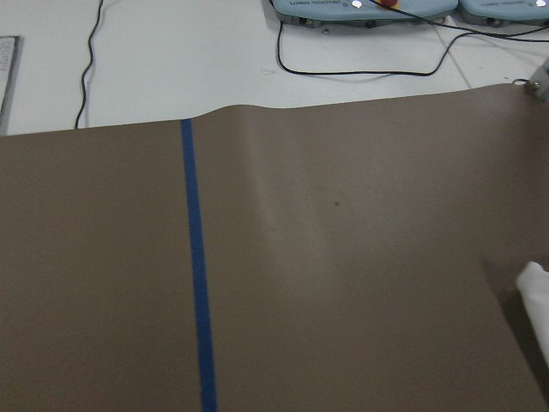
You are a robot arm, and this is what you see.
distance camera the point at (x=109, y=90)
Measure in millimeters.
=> 537 mm
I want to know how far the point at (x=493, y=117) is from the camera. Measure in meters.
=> 0.41 m
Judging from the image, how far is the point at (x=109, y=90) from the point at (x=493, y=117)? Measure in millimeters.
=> 470 mm
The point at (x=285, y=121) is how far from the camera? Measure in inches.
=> 15 in
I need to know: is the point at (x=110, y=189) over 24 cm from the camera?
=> Yes
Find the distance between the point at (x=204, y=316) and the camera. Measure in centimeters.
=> 29 cm
